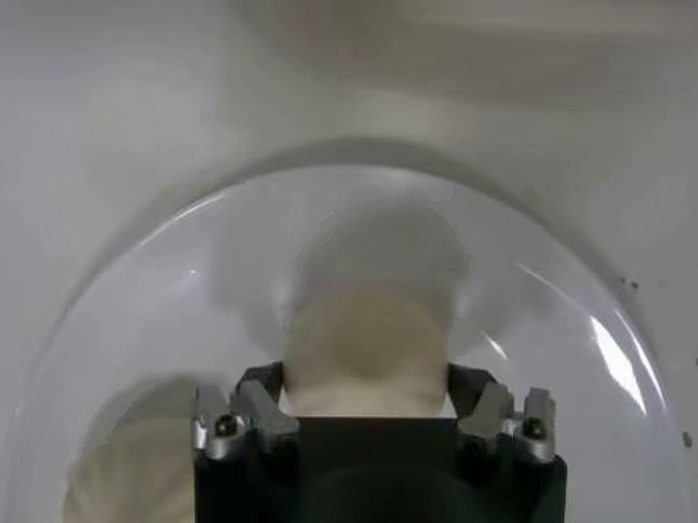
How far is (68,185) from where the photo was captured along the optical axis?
9.69 inches

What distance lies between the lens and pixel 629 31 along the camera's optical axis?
0.866 ft

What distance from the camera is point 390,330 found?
0.234 metres

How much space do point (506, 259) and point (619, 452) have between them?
0.116m

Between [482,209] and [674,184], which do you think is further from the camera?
[674,184]

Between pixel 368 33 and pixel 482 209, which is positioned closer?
pixel 482 209

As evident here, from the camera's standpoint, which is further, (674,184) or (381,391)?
(674,184)

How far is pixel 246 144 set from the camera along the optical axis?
0.825 feet

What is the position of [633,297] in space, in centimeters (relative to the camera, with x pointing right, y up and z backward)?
(15.4, -2.0, -25.3)

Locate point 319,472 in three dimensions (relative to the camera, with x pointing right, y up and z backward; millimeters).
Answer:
(-9, -62, -135)

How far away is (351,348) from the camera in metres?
0.231

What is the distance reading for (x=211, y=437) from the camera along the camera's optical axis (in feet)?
0.467

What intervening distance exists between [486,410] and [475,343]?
75mm

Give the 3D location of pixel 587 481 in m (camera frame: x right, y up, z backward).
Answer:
(0.122, -0.113, -0.238)

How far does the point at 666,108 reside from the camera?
26.1 centimetres

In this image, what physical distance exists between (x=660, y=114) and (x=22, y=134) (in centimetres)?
35.2

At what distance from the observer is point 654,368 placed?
9.17 inches

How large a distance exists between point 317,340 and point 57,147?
175mm

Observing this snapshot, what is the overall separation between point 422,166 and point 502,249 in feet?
0.204

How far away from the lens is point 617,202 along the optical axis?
0.841 ft

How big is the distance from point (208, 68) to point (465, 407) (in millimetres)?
218
